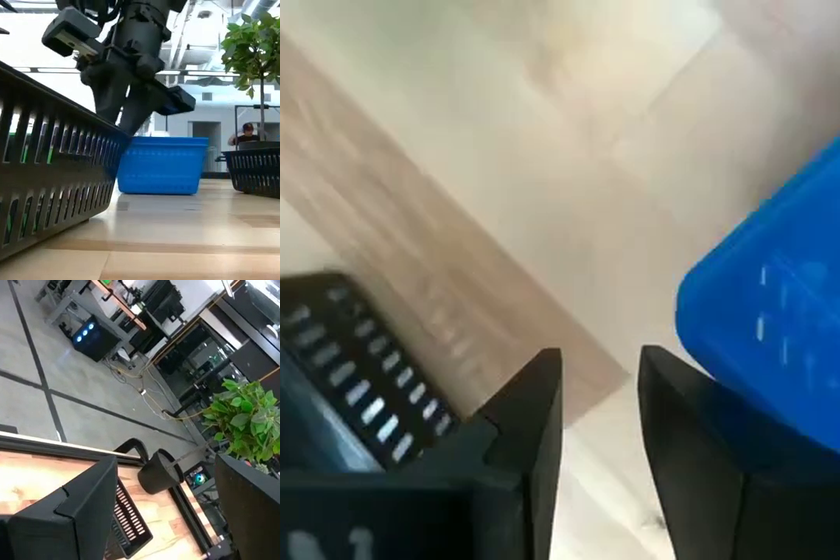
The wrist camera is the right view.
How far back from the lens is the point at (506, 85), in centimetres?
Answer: Approximately 14.5 centimetres.
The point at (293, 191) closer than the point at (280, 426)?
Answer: yes
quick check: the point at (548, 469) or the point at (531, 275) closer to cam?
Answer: It looks like the point at (548, 469) is nearer.
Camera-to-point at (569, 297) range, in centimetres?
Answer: That's 16.0 centimetres.
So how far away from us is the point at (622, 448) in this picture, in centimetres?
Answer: Estimated at 17.1 centimetres.
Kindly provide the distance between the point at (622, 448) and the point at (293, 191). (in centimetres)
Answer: I'd say 14.7 centimetres.
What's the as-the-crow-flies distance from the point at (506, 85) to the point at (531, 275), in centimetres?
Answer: Roughly 5.8 centimetres.
